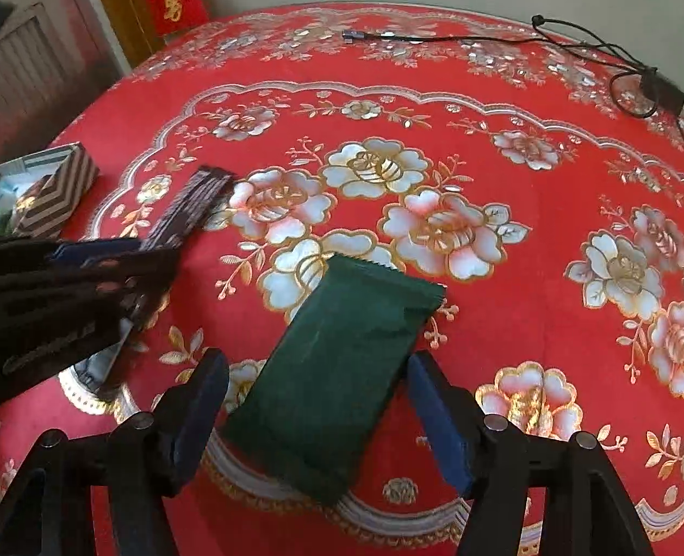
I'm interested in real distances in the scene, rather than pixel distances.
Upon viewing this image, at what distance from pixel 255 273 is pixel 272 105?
0.15 metres

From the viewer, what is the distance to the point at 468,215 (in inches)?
6.35

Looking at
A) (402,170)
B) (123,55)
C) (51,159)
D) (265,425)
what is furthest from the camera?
(123,55)

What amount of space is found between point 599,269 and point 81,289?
223 millimetres

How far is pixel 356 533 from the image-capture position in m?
0.10

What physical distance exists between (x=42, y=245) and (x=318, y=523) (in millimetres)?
169

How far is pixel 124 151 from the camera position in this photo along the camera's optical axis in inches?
8.98

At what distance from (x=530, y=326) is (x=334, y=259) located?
93mm

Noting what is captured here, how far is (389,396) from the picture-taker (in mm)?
117

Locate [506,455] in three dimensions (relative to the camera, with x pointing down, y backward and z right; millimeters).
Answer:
(42, -64, 40)

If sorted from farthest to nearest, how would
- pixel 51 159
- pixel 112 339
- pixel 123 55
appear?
pixel 123 55 > pixel 51 159 > pixel 112 339

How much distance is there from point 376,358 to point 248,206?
4.25 inches

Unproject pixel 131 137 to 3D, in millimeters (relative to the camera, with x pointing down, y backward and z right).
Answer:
(-127, -239, -187)

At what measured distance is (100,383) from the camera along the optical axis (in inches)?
4.80

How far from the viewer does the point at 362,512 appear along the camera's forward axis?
3.88 inches

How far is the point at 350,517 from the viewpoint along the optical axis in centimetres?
9.8

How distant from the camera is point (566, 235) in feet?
0.49

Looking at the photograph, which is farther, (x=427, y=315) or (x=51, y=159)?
(x=51, y=159)

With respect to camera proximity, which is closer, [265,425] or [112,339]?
[112,339]

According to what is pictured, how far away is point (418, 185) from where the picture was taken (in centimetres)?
17.4

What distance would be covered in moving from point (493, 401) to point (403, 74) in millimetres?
255

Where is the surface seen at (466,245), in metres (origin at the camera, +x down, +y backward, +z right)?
(-0.016, -0.152, 0.060)

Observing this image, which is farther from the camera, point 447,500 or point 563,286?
point 563,286
